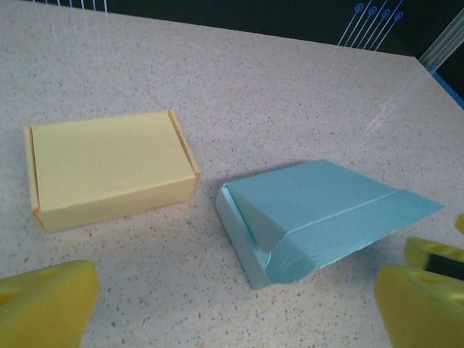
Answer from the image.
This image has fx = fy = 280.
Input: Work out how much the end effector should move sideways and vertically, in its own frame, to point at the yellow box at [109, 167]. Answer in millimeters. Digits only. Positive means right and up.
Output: (-124, -45)
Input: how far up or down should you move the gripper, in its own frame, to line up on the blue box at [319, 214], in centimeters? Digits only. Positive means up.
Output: -6.7
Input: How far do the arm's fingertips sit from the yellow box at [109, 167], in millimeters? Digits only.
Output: 220
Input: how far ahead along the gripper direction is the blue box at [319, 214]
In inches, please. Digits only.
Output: 5.2
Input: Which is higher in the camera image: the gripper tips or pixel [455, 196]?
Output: pixel [455, 196]
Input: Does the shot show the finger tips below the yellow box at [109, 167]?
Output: yes
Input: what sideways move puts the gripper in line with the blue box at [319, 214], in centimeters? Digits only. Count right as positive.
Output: 7.1
